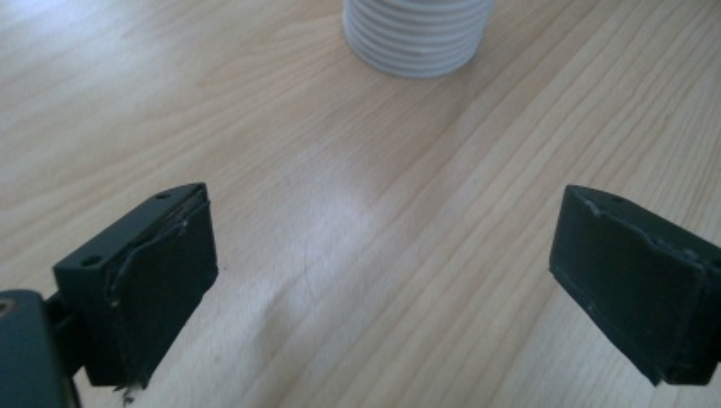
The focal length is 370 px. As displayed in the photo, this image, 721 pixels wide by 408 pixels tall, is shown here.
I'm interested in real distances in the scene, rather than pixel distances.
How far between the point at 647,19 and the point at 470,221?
6.86 inches

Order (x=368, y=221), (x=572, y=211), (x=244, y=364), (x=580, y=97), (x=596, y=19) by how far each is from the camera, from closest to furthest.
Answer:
1. (x=572, y=211)
2. (x=244, y=364)
3. (x=368, y=221)
4. (x=580, y=97)
5. (x=596, y=19)

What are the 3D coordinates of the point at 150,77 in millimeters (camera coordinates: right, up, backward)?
(-103, 62, -179)

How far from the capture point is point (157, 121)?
16.8 centimetres

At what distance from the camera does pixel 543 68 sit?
0.189 metres

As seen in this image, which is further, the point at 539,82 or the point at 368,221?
the point at 539,82

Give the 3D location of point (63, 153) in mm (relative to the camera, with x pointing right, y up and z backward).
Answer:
(-129, 22, -159)

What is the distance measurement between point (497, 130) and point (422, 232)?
64mm

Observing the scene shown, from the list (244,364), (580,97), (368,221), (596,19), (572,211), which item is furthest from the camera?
(596,19)

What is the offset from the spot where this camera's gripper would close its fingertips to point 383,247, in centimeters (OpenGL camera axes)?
(-0.1, -1.5, -3.3)

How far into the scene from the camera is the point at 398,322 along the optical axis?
0.434 feet

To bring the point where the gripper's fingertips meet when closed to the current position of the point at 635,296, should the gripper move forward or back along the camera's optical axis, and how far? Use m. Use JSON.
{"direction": "back", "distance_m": 0.044}

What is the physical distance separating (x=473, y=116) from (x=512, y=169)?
0.032 meters

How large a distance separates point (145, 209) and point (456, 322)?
10.5 cm

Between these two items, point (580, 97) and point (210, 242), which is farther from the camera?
point (580, 97)

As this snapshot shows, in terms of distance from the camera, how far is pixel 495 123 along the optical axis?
0.566ft

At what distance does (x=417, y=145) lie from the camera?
16.6 centimetres

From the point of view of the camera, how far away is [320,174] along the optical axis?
158mm

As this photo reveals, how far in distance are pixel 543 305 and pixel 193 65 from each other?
192 mm

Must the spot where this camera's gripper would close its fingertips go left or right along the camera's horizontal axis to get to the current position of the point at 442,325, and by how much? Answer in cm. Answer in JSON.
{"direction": "right", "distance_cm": 2.0}

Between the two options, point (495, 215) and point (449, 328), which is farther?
point (495, 215)

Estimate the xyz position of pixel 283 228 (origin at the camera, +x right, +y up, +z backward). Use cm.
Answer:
(-3.1, -1.0, -14.7)

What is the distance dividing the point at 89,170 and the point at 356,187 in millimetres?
114

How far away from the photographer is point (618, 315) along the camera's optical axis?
7.2 centimetres

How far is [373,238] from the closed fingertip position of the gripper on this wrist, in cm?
3.7

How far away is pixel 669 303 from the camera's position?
0.203 feet

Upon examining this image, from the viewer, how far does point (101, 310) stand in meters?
0.061
